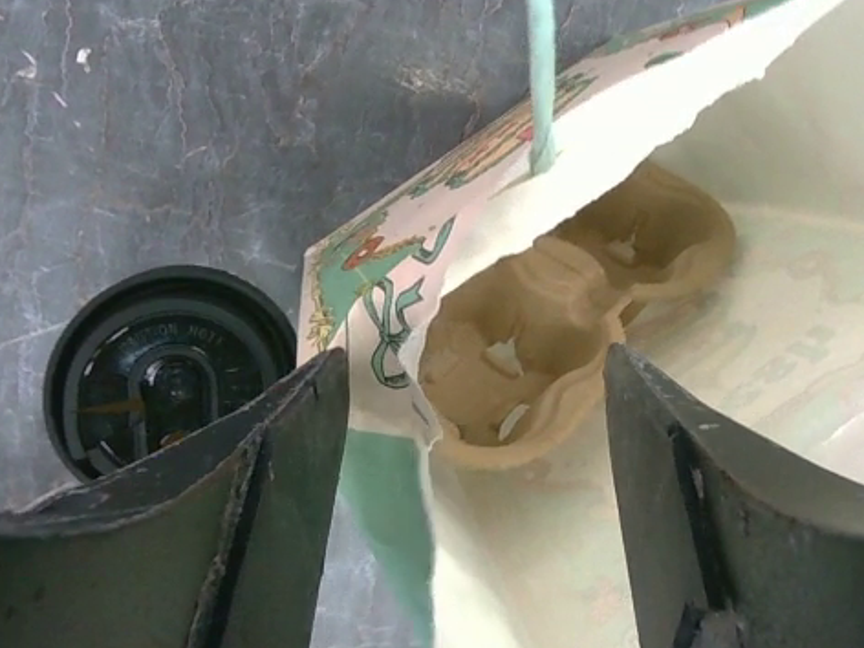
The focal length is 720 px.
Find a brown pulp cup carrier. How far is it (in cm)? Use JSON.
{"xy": [518, 341], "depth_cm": 32.6}
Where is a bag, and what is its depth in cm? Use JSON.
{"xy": [857, 118], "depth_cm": 26.4}
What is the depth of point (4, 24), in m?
0.327
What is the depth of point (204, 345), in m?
0.250
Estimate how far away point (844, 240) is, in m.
0.301
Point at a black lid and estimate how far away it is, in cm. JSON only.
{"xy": [182, 343], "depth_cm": 24.8}
